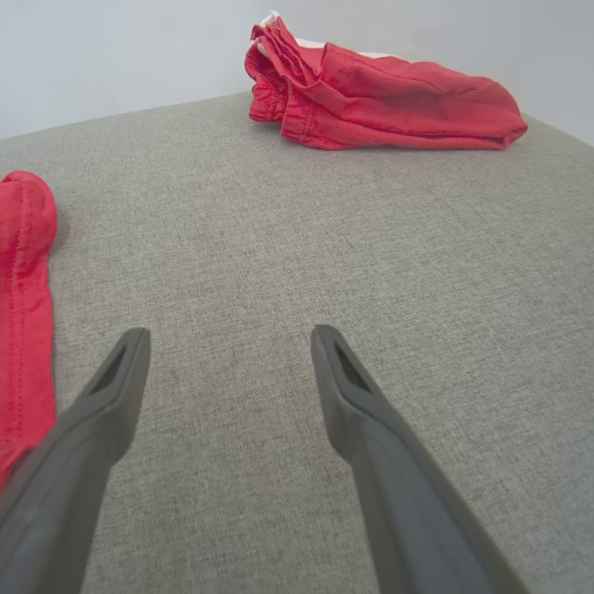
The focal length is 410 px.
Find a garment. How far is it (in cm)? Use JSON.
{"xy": [348, 100], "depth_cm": 24.5}
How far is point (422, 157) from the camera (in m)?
0.25
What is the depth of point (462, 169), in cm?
24.1
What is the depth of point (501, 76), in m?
0.62
